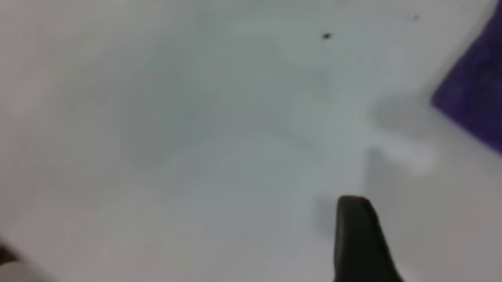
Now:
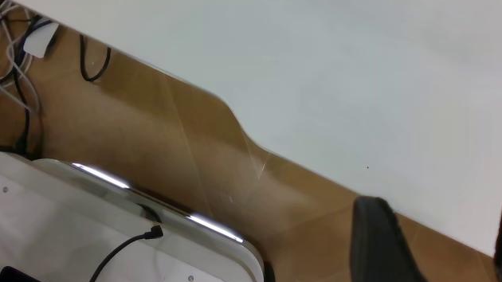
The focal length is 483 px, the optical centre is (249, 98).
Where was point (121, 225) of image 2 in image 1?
out of view
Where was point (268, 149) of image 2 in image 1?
out of view
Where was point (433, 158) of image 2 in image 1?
out of view
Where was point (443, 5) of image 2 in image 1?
out of view
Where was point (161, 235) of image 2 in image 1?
out of view
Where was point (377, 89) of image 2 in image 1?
out of view
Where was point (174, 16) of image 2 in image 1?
[167, 271]
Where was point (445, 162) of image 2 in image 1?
out of view
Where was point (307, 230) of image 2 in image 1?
out of view
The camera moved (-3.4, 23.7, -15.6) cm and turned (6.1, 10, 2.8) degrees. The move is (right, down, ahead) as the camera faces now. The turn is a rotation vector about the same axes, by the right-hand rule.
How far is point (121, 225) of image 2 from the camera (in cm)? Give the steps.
Same point in image 1: out of view, so can't triangulate
Depth by eye ≈ 73.1 cm
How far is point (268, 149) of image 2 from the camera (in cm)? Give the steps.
Same point in image 1: out of view, so can't triangulate
Depth by eye ≈ 44.3 cm
